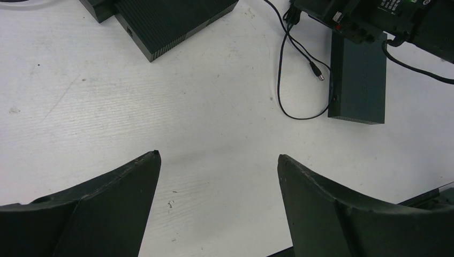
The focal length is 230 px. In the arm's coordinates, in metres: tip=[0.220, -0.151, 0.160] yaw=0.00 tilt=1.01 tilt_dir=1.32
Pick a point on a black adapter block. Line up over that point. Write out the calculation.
Black adapter block: pixel (358, 60)
Where the gripper would land: (177, 152)
Error right in the picture ≈ 0.277 m
Error up in the picture ≈ 0.150 m
Picture right, in the arm's axes = (cos(yaw), sin(yaw)) = (cos(0.00), sin(0.00)) = (1.000, 0.000)
Picture up, in the arm's axes = (-sin(yaw), cos(yaw)) = (0.000, 1.000)
Move = error right × picture right + error up × picture up = 0.277 × (1.000, 0.000) + 0.150 × (0.000, 1.000) = (0.277, 0.150) m
Target = tip + move = (0.220, -0.151) + (0.277, 0.150) = (0.497, -0.001) m
Length of the move = √(0.277² + 0.150²) = 0.315 m
Already lined up (within 0.02 m)? 0.315 ≥ 0.02, so no
